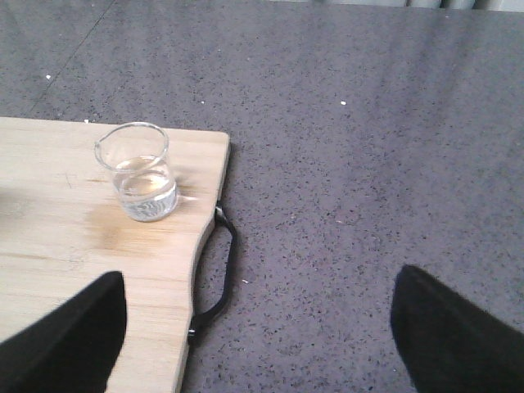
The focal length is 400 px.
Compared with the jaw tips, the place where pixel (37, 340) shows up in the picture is lower.
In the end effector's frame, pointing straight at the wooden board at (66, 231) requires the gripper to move down.
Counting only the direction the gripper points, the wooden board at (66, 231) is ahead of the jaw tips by 6.8 inches.
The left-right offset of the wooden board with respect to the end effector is 5.7 inches left.
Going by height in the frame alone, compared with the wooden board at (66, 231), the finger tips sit lower.
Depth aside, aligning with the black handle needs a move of 1.6 inches left and 4.0 inches down.
